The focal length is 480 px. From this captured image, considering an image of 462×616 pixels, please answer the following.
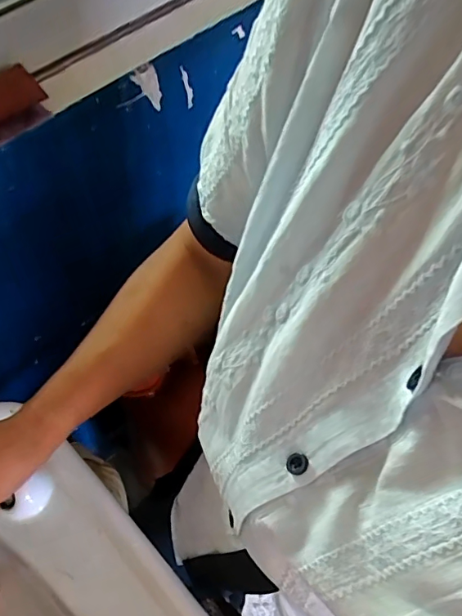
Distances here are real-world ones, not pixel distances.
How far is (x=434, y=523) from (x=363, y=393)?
6.1 centimetres

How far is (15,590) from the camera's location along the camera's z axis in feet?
1.49

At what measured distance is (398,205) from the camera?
0.716 ft

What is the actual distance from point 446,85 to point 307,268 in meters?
0.08

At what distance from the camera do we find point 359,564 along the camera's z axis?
21.0cm

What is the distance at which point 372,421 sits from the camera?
0.738 ft

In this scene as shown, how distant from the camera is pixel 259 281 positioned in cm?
26.1

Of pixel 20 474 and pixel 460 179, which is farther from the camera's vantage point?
pixel 20 474

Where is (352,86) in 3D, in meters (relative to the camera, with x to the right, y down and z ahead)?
(0.043, -0.081, 0.229)

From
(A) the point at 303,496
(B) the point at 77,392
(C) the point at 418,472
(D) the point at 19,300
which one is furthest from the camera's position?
(D) the point at 19,300

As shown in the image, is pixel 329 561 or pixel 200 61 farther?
pixel 200 61

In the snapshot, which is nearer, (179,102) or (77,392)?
(77,392)

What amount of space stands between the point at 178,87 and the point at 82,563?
547mm

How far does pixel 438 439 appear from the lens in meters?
0.20

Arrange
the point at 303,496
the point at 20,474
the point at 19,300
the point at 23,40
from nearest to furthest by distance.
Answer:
1. the point at 303,496
2. the point at 20,474
3. the point at 23,40
4. the point at 19,300

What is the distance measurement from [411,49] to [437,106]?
0.99 inches

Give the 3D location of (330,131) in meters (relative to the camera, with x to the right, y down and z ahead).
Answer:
(0.037, -0.067, 0.235)

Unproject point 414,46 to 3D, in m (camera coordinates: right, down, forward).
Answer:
(0.061, -0.088, 0.218)

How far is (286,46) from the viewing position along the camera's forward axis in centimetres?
26.3

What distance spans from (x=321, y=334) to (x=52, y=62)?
1.543ft

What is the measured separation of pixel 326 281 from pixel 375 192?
0.04m

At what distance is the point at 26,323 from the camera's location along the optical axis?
634mm

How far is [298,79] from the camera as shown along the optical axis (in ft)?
0.89
